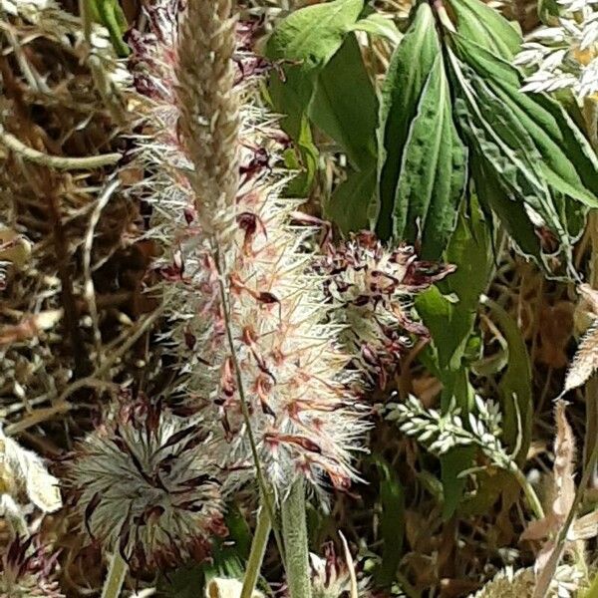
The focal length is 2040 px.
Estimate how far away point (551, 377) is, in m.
0.435
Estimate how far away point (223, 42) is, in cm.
21.2
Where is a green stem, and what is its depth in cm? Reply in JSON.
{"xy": [245, 401], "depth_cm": 24.8}
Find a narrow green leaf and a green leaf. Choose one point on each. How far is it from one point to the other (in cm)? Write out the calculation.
Narrow green leaf: pixel (431, 171), depth ≈ 29.1 cm
Green leaf: pixel (523, 149), depth ≈ 29.4 cm
Difference across the image ≈ 1.4 cm
Depth difference = 29.4 - 29.1 = 0.3 cm
Distance = sqrt(difference across the image^2 + depth difference^2) = sqrt(1.4^2 + 0.3^2) = 1.4 cm
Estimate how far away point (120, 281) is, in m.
0.430
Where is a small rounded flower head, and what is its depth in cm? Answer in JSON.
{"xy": [147, 485], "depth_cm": 26.9}
